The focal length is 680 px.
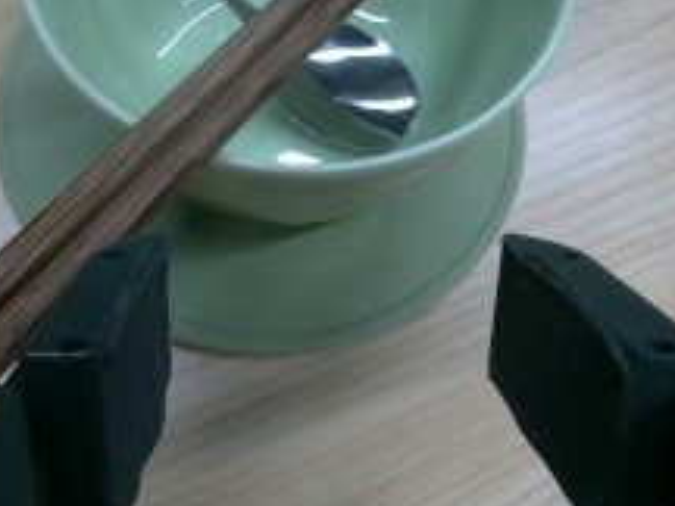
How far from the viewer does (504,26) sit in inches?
6.68

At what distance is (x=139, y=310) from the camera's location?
0.269 feet

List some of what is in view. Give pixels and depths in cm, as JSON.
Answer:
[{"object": "bowl", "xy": [476, 45], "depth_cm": 18.2}]

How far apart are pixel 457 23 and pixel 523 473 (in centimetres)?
12.0

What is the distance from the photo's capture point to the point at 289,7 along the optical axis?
141 mm

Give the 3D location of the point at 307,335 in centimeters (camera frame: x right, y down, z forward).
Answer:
(-0.8, 2.2, 17.9)

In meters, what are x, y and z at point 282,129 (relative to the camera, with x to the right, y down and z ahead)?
(-0.016, -0.034, 0.188)

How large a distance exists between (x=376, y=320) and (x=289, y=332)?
24 mm

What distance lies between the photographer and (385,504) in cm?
16.9

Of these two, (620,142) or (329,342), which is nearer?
(329,342)

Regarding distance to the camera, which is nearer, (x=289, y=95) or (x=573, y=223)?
(x=289, y=95)

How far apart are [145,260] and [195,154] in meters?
0.04

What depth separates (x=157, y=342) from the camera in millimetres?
91

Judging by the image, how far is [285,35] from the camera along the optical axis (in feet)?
0.45

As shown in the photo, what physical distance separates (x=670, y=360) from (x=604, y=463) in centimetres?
1.4

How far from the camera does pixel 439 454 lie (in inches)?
6.91

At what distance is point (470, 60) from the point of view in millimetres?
184

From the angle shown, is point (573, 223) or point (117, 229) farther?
point (573, 223)
